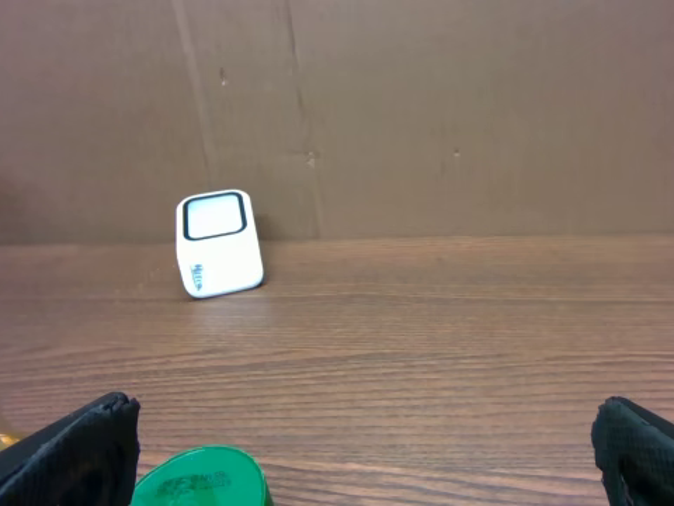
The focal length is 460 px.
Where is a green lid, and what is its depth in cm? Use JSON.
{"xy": [211, 477], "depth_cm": 20.7}
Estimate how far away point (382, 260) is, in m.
0.580
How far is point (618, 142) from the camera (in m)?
0.544
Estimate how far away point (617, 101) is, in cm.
52.6
